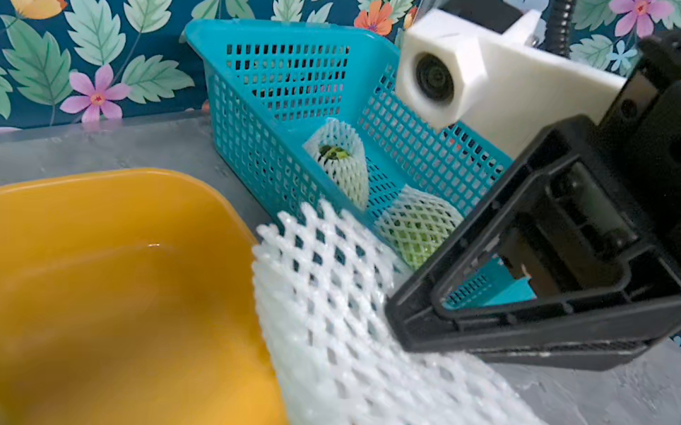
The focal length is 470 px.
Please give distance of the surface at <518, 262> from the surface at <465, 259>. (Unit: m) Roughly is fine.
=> ~0.03 meters.
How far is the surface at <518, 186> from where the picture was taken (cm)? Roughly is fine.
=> ~15 centimeters.
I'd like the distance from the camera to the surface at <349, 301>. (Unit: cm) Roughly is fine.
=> ~15 centimeters.
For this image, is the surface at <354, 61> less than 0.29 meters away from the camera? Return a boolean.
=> False
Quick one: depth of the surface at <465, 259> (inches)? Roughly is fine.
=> ~6 inches.
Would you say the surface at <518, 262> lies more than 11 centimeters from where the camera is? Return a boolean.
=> True
